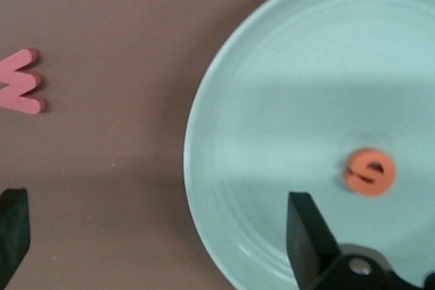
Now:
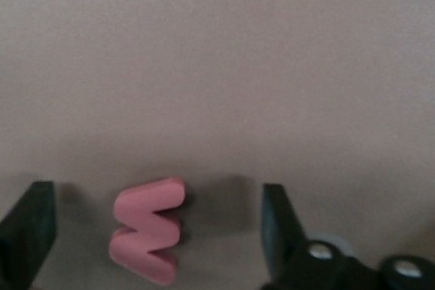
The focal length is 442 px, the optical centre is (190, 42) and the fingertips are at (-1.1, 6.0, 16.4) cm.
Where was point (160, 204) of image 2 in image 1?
[18, 64]
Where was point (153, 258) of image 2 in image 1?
[24, 99]
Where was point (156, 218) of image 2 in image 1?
[18, 74]
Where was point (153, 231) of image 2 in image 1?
[18, 82]
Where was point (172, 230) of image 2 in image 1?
[31, 79]
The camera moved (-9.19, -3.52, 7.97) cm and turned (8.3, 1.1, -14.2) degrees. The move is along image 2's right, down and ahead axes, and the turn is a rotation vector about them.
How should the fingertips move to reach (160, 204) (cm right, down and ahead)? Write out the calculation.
Match in image 1: (18, 64)
Lens distortion: small
Without the rotation = (18, 64) rotated by (-8.3, -1.1, 14.2) degrees = (-2, 84)
Shift in x = -2 - 160 = -162 px
Pixels from centre = -2 - 190 = -192 px
Depth = (focal length · move right - pixels from centre · move ahead) / shift = (442 · (-9.19) - (-192) · 7.97) / (-162) = (-4061.98 - (-1530.24)) / (-162) = -2531.74 / (-162) = 15.6 cm
Right of the camera = (x - centre x) · depth / focal length = (160 - 190) · 15.6 / 442 = -1.1 cm
Down from the camera = (y - centre y) · depth / focal length = (204 - 42) · 15.6 / 442 = 5.7 cm
From the fingertips = (right, down, depth) - fingertips = (-1.1, 5.7, 15.6) - (-1.1, 6.0, 16.4) = (0.0, -0.3, -0.8) cm
Between the fingers? yes
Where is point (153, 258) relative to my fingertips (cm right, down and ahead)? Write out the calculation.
Match in image 1: (24, 99)
Lens distortion: small
Without the rotation = (24, 99) rotated by (-8.3, -1.1, 14.2) degrees = (-7, 120)
Shift in x = -7 - 153 = -160 px
Pixels from centre = -7 - 190 = -197 px
Depth = (focal length · move right - pixels from centre · move ahead) / shift = (442 · (-9.19) - (-197) · 7.97) / (-160) = (-4061.98 - (-1570.09)) / (-160) = -2491.89 / (-160) = 15.6 cm
Right of the camera = (x - centre x) · depth / focal length = (153 - 190) · 15.6 / 442 = -1.3 cm
Down from the camera = (y - centre y) · depth / focal length = (258 - 42) · 15.6 / 442 = 7.6 cm
From the fingertips = (right, down, depth) - fingertips = (-1.3, 7.6, 15.6) - (-1.1, 6.0, 16.4) = (-0.2, 1.6, -0.8) cm
Between the fingers? maybe
